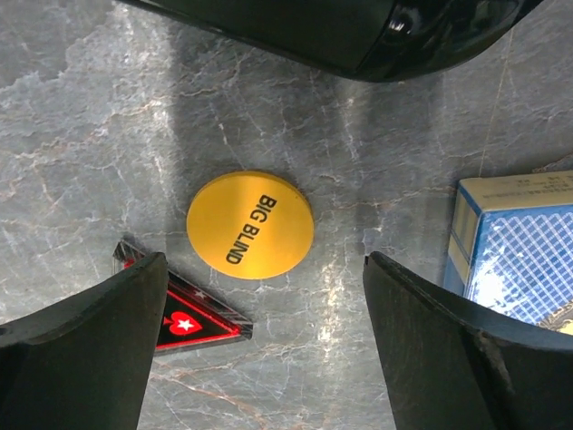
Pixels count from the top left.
Could you work out the distance between the yellow button at pixel (249, 225) and the card deck at pixel (548, 241)?
=> 3.9 inches
whats closer to the camera the red triangle marker at pixel (186, 318) or the yellow button at pixel (249, 225)
=> the yellow button
Which sits further from the lens, pixel (94, 28) or pixel (319, 303)?
=> pixel (319, 303)
